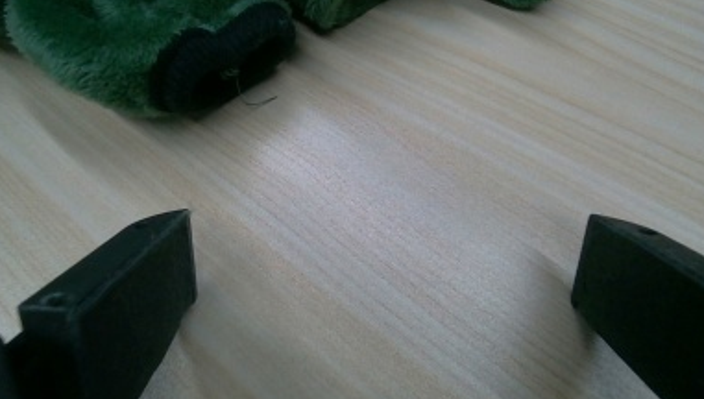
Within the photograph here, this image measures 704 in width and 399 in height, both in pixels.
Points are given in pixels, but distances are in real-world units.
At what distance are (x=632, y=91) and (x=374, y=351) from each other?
0.115 metres

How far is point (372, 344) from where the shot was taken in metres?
0.094

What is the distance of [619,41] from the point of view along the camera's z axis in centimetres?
13.9

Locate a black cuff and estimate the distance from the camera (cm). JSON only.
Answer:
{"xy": [220, 58], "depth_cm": 10.8}

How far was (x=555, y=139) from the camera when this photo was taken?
0.120m

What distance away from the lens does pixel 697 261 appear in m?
0.063

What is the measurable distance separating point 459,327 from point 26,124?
13.8 cm

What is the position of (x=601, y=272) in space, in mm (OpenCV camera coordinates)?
(47, 14, 77)

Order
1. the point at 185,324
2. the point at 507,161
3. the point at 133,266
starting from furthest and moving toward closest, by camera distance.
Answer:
the point at 507,161 > the point at 185,324 > the point at 133,266

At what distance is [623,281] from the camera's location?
0.072 meters

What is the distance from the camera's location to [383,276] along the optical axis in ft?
0.331

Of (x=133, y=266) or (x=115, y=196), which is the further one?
(x=115, y=196)

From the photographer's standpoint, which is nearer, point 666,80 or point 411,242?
point 411,242

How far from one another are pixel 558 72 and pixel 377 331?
102 mm

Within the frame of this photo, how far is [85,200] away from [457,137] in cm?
10.7

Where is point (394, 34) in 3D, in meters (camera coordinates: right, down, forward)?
(0.015, -0.058, 0.140)

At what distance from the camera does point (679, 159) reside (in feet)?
0.386

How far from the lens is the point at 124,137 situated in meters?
0.119
